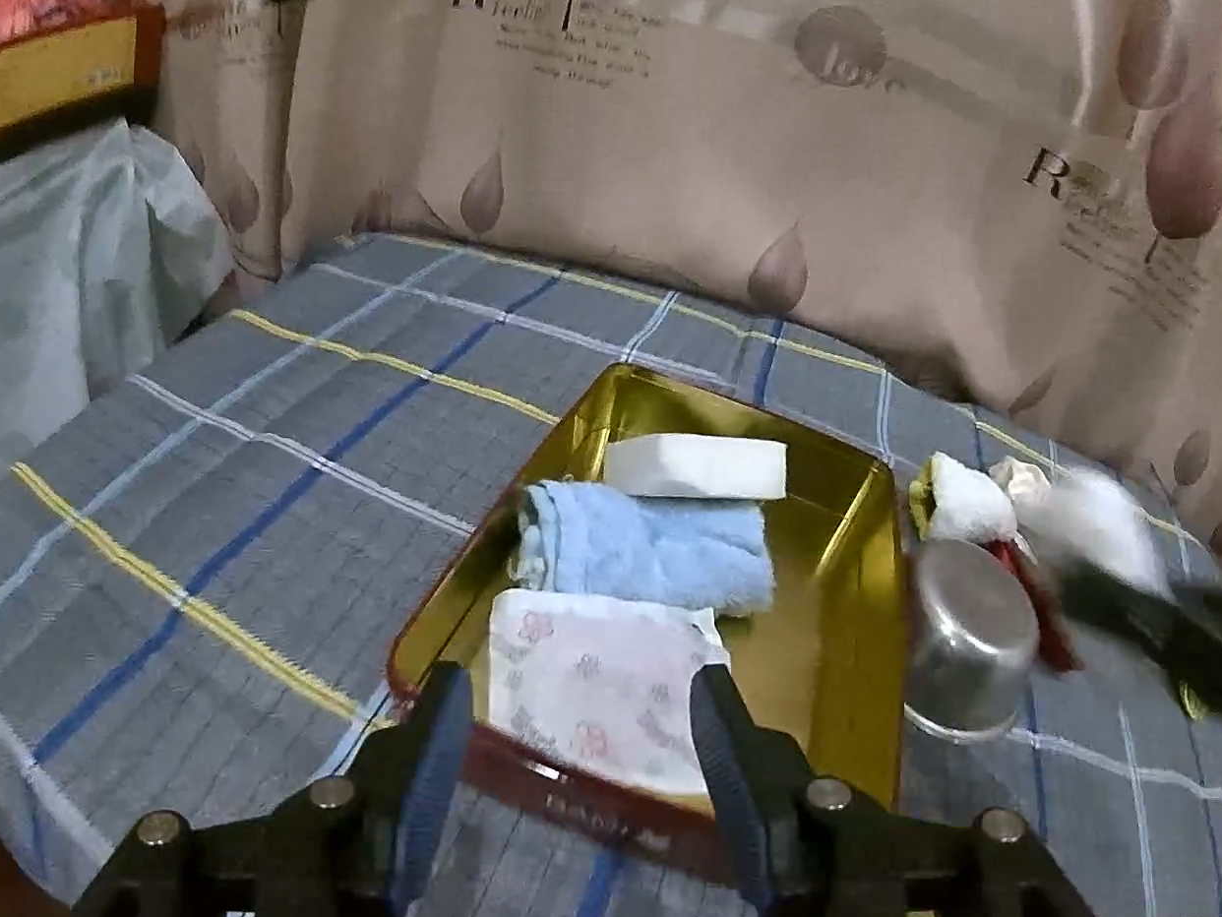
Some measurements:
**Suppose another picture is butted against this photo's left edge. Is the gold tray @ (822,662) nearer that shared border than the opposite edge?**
no

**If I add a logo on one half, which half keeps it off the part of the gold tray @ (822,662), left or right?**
left

